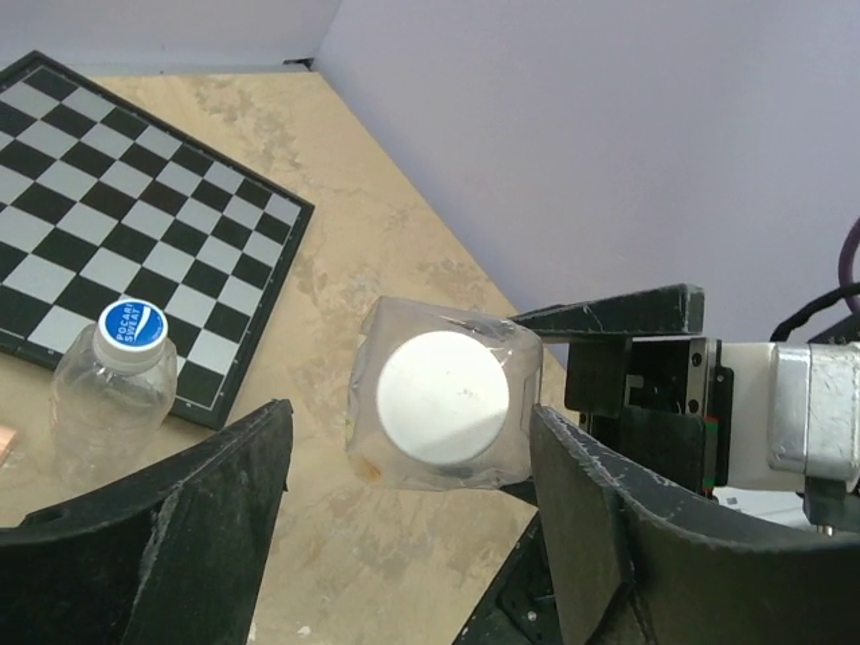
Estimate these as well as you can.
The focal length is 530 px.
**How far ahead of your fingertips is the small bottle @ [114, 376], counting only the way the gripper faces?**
Looks like 0.075 meters.

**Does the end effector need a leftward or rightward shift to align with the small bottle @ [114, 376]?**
Confirmed: left.

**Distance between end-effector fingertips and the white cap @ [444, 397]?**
About 0.011 meters straight-line.

